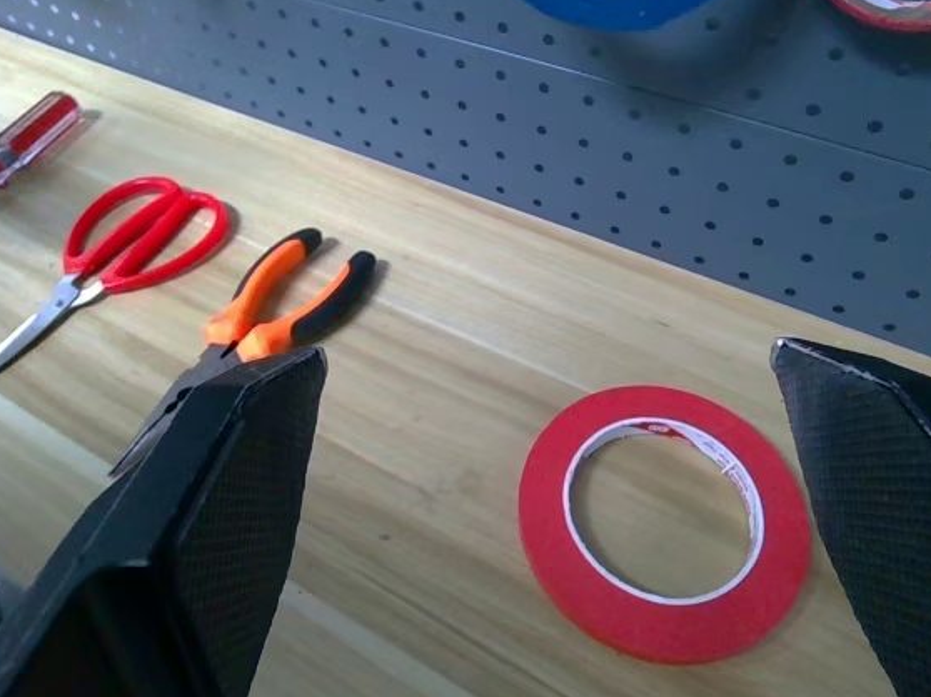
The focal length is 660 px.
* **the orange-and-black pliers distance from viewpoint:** 321 millimetres.
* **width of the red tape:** 118 millimetres.
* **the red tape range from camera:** 246 millimetres.
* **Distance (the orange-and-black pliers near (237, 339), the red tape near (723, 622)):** 249 millimetres.
